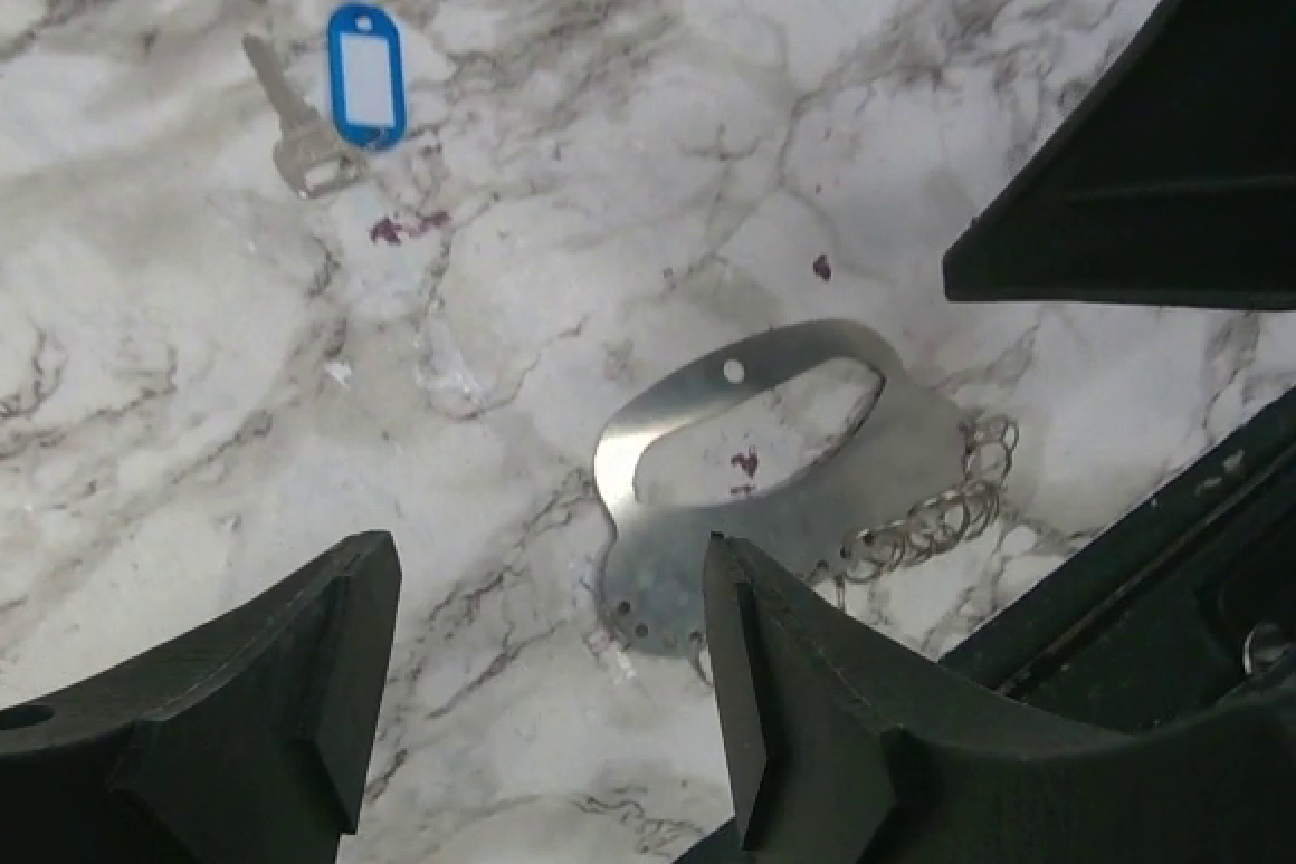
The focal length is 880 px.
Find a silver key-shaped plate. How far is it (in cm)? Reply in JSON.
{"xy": [901, 458], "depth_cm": 31.0}
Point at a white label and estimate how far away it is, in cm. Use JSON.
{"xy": [365, 52], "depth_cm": 26.9}
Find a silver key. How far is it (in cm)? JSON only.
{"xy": [309, 146], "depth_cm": 26.1}
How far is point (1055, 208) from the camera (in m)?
0.194
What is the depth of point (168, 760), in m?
0.070
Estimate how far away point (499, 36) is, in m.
0.287
